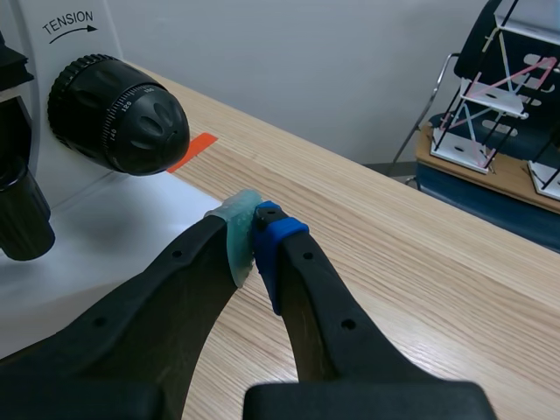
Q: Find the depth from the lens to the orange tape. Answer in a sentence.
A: The orange tape appears at a camera distance of 38.6 centimeters.
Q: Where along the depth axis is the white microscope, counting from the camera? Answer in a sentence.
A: From the viewpoint of this photo, the white microscope is 16.8 centimeters away.
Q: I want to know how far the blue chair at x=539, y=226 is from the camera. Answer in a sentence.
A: Along the camera's viewing axis, the blue chair at x=539, y=226 is 85.4 centimeters out.
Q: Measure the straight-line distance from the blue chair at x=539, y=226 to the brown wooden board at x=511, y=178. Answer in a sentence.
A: From the blue chair at x=539, y=226 to the brown wooden board at x=511, y=178 it is 14.9 centimeters.
